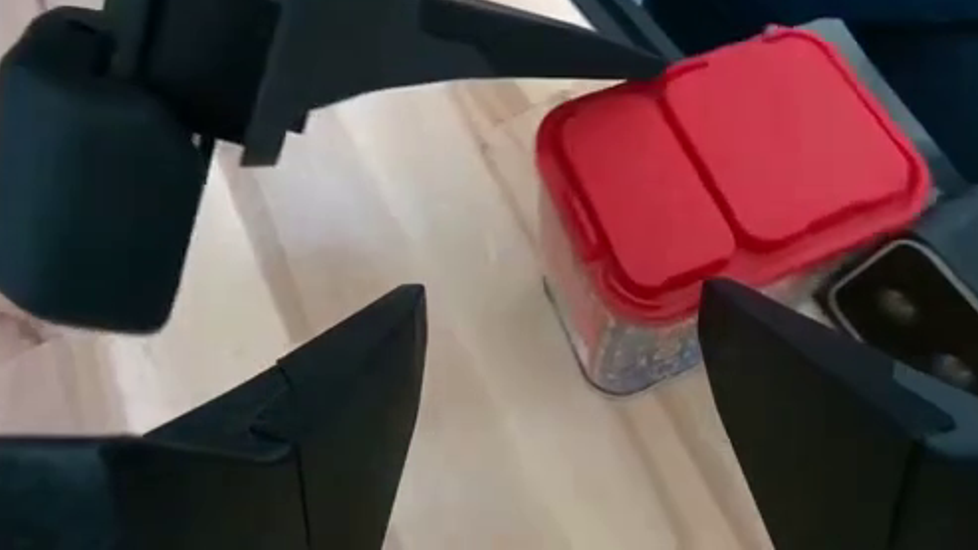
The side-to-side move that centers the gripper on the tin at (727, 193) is 28 millimeters right.
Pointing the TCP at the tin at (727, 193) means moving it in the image up.
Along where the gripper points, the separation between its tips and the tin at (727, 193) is 11 millimeters.
